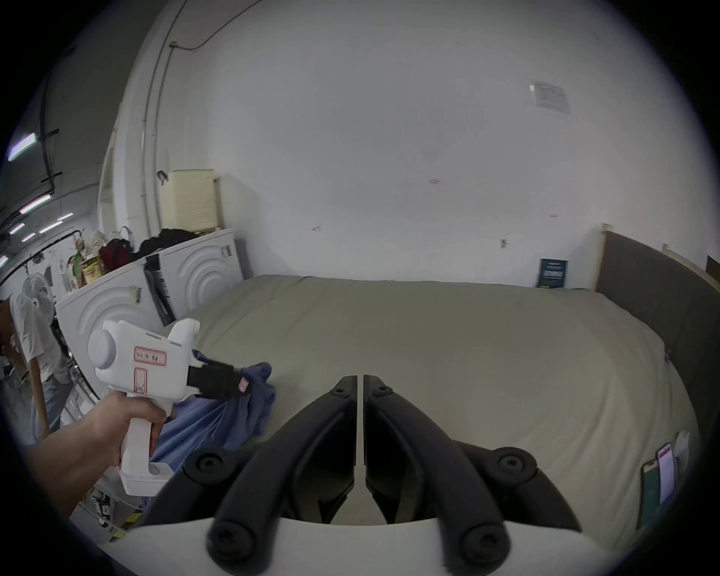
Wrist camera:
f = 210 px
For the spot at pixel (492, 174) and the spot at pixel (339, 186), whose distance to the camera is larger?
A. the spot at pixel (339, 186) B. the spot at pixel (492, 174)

A.

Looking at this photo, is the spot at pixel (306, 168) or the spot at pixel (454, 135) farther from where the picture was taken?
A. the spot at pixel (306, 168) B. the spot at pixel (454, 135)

A.

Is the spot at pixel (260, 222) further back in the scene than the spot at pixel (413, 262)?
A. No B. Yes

B.

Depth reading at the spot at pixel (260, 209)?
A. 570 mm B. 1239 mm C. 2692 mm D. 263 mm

B.

